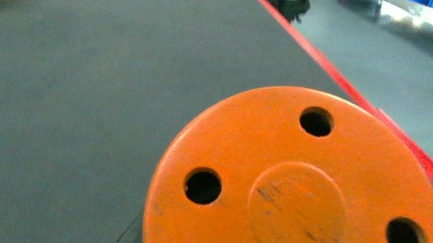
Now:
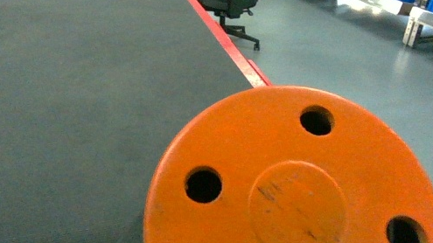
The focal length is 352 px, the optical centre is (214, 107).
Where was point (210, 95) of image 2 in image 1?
hidden
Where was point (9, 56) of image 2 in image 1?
[104, 82]
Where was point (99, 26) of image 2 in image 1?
[190, 47]
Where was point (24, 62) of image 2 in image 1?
[123, 93]
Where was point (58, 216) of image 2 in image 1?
out of view
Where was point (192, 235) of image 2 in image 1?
moved
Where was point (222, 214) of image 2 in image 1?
moved
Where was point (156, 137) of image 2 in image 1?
hidden
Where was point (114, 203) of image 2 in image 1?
out of view
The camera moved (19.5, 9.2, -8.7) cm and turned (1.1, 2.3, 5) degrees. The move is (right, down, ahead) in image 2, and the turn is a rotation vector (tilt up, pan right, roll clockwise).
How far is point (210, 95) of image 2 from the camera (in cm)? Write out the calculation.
Match in image 1: hidden, so can't triangulate
Estimated depth ~ 59.7 cm
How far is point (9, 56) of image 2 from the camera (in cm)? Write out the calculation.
Match in image 1: (104, 82)
Lens distortion: small
Corrected for the turn = (104, 82) rotated by (-1.1, -2.3, -5) degrees = (87, 99)
Disparity in x = 87 - 9 = 78 px
Pixels from centre = 87 - 214 = -127 px
Depth = (focal length * move right - pixels from centre * move ahead) / disparity = (352 * 19.5 - (-127) * (-8.7)) / 78 = (6864 - 1104.9) / 78 = 5759.1 / 78 = 73.8 cm
